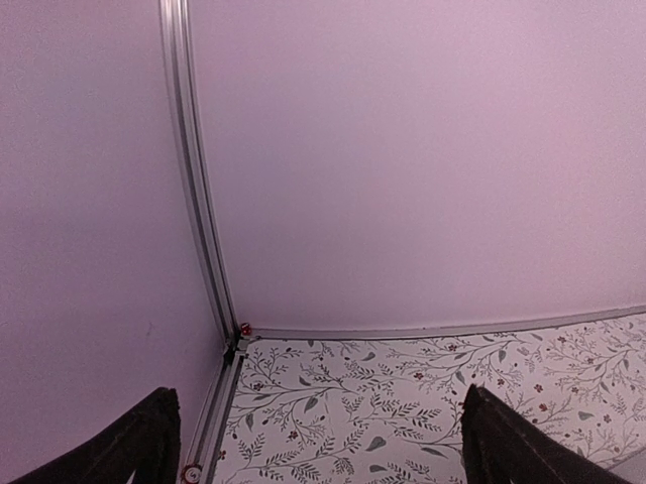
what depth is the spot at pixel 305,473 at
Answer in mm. 379 mm
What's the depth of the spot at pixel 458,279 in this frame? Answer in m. 0.568 m
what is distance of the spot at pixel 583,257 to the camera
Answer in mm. 533 mm
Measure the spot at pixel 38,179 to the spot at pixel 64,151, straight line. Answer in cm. 3.9 cm
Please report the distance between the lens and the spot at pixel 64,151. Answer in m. 0.237 m
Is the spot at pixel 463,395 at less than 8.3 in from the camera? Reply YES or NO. NO
